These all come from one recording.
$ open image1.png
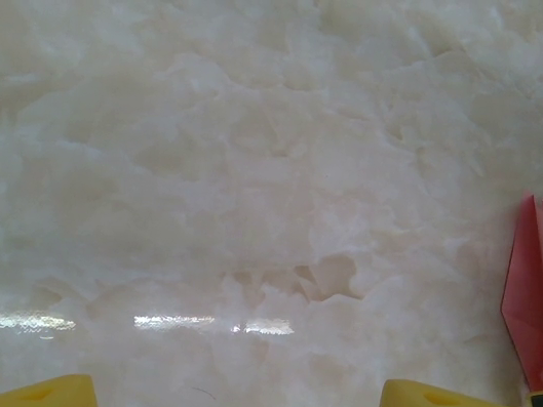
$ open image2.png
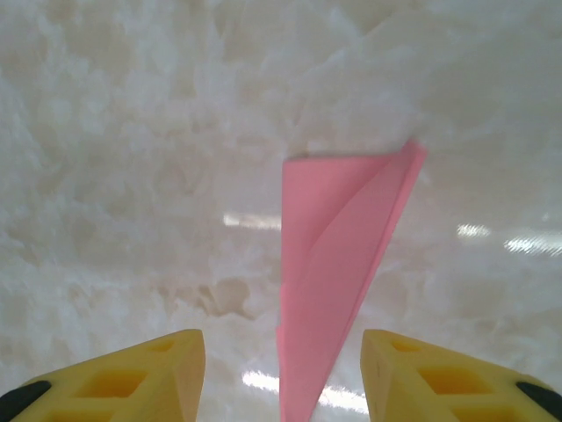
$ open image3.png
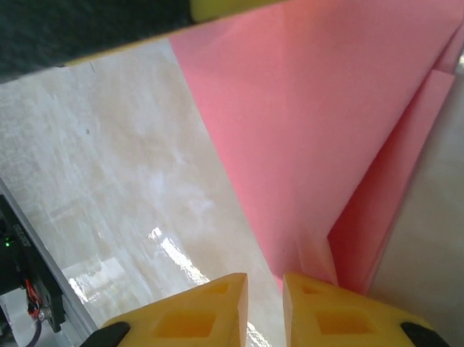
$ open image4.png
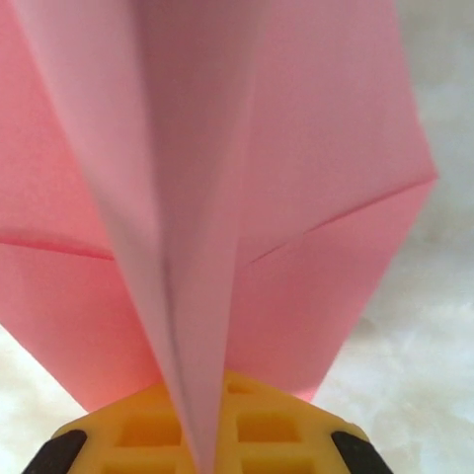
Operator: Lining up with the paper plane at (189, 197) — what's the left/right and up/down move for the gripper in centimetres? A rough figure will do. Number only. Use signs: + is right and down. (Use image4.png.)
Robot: (+0, -4)
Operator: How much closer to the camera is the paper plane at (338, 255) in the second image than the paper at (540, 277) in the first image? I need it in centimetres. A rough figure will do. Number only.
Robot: 8
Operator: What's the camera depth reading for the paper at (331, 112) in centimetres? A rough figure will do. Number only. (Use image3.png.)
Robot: 8
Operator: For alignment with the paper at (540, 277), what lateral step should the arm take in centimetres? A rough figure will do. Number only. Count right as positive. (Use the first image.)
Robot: +21
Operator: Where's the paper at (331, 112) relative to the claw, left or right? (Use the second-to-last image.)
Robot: right
